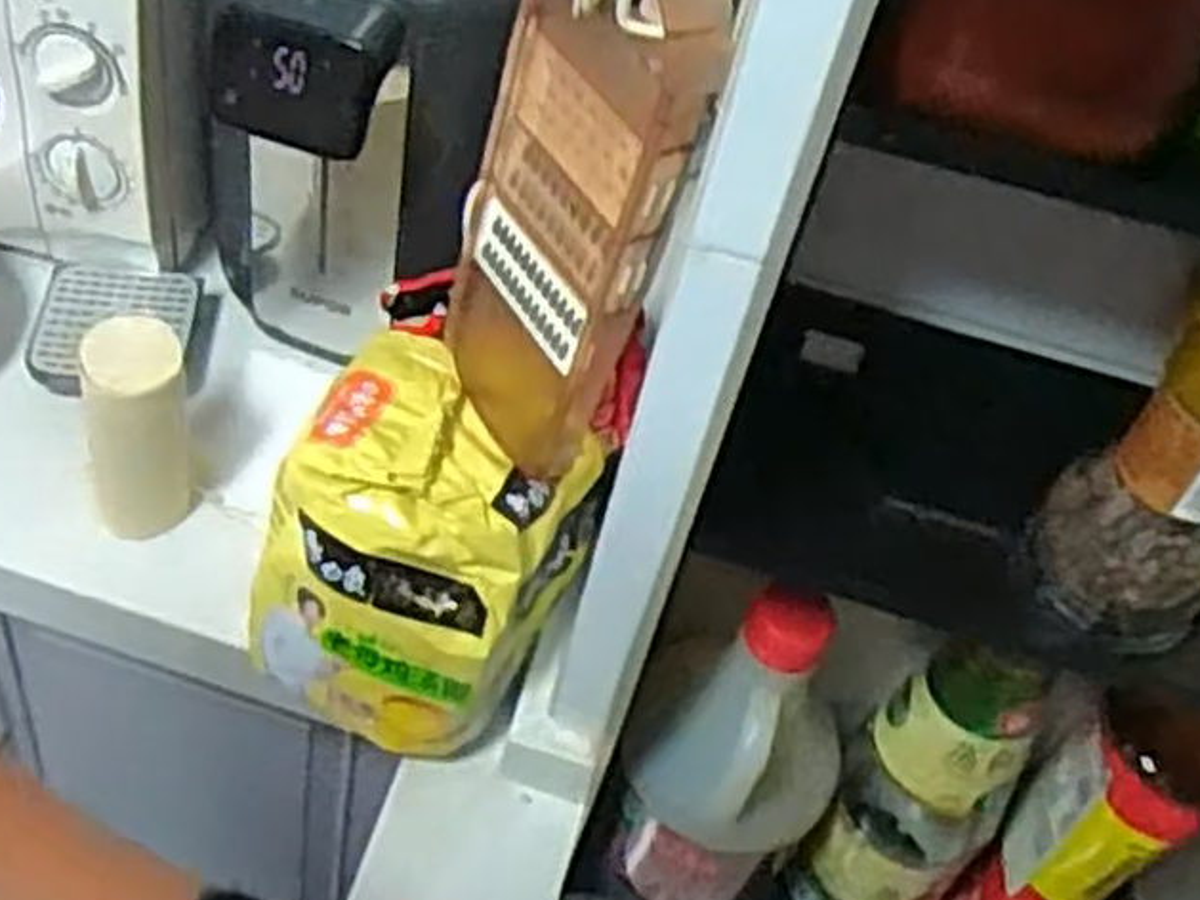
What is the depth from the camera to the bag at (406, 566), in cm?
69.8
